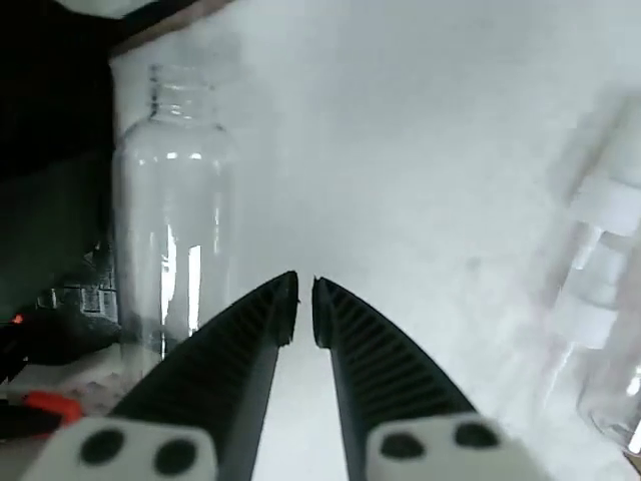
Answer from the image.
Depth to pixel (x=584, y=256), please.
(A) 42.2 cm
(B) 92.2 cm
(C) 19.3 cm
C
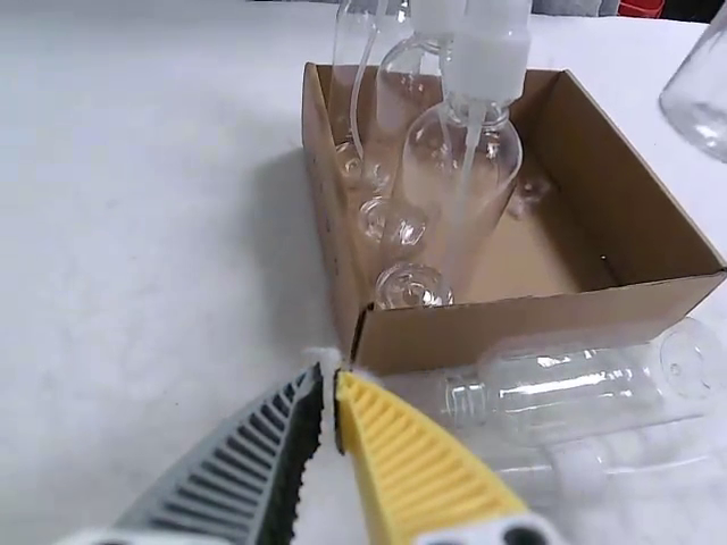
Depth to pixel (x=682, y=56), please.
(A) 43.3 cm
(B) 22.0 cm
A
